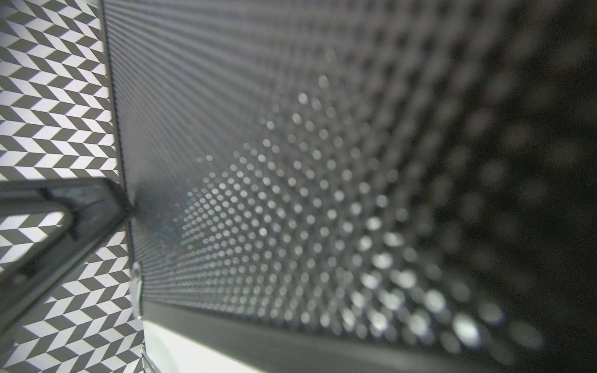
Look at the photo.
The estimated depth of the spot at pixel (x=137, y=352) from the camera is 0.466 meters.
The z-distance from the camera to the spot at pixel (x=85, y=28) is 0.464 meters.
Measured from the camera, the spot at pixel (x=90, y=351) is 0.416 meters away.
A string stretched from the spot at pixel (x=101, y=298) to the spot at pixel (x=85, y=28) would measure 0.549 meters.
Relative to the camera, the spot at pixel (x=96, y=55) sits at a depth of 0.472 meters.
Measured point to point, the spot at pixel (x=137, y=352) and the spot at pixel (x=90, y=351) are 0.083 meters apart.
